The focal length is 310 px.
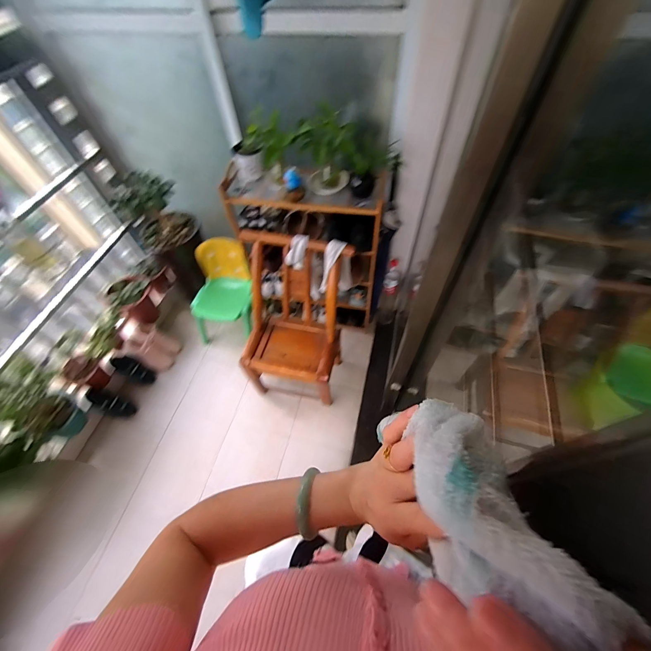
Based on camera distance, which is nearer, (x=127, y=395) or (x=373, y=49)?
(x=373, y=49)

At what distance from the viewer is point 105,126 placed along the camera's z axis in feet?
4.504

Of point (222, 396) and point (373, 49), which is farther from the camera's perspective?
point (222, 396)

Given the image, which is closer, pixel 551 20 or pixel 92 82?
pixel 551 20

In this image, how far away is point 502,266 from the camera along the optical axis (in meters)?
1.175

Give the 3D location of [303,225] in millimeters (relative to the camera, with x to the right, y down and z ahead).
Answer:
(-92, -414, 1272)

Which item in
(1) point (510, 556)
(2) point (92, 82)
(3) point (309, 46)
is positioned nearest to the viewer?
(1) point (510, 556)

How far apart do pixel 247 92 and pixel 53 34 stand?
692mm

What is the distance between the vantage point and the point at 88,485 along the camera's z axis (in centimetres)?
133.0

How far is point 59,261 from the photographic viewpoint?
4.196 ft

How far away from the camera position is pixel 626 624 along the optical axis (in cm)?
10.7

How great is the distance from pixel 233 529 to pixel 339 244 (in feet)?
3.023

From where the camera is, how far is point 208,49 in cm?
101.8

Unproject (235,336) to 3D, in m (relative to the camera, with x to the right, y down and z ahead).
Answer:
(-0.506, 0.059, 1.717)

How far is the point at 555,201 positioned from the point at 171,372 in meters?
1.818

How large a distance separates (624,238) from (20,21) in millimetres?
2175

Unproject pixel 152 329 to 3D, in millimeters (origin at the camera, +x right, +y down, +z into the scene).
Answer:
(-925, 21, 1639)

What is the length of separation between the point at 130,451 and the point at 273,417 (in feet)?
2.177

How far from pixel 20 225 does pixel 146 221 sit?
1.627ft

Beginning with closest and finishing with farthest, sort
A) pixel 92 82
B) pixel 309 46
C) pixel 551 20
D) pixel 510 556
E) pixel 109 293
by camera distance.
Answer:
pixel 510 556, pixel 551 20, pixel 309 46, pixel 92 82, pixel 109 293

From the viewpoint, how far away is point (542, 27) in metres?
0.318

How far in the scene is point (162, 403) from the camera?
1521 mm

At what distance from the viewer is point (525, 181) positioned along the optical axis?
97.8cm
